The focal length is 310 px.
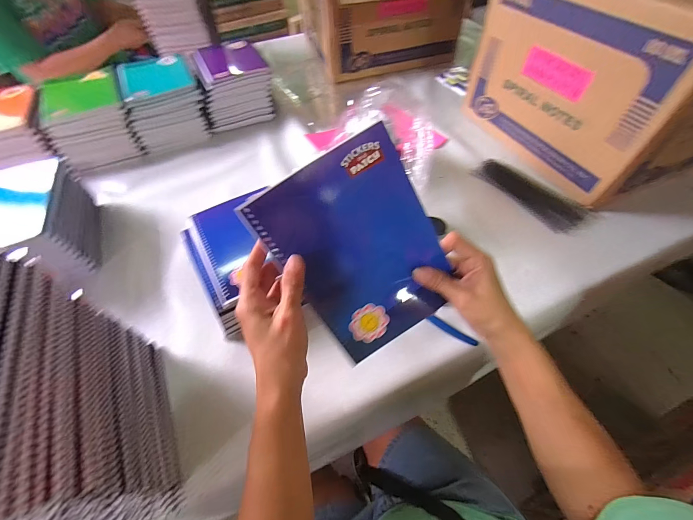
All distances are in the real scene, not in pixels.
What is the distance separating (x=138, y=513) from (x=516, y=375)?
1.253 feet

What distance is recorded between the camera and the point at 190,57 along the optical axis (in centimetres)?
77.8

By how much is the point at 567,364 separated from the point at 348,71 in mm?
1459

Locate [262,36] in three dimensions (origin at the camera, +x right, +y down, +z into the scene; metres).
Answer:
(-0.417, -1.105, 1.517)

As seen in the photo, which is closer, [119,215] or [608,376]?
[119,215]

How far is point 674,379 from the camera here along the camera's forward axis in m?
1.170

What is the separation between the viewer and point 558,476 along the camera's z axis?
295 millimetres

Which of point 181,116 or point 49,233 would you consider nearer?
point 49,233

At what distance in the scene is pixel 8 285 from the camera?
9.11 inches

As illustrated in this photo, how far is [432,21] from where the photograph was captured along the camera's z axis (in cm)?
80.3

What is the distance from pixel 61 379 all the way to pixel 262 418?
0.538 feet

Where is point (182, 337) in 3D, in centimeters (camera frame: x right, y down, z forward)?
(-24.9, 11.7, 46.4)

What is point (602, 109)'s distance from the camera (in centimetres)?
49.0

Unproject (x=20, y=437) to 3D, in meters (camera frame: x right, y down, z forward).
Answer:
(-0.206, 0.112, 0.194)

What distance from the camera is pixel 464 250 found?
12.24 inches

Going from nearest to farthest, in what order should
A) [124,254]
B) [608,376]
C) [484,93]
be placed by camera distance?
1. [124,254]
2. [484,93]
3. [608,376]

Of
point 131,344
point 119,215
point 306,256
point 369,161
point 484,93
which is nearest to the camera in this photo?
point 369,161

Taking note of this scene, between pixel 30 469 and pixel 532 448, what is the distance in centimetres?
41.5

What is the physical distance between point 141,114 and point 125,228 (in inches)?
10.48

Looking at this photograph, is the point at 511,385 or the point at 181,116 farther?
the point at 181,116

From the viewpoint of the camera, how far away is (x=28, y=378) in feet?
0.708

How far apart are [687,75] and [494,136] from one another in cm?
32.7

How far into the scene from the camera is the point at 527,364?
0.300 meters
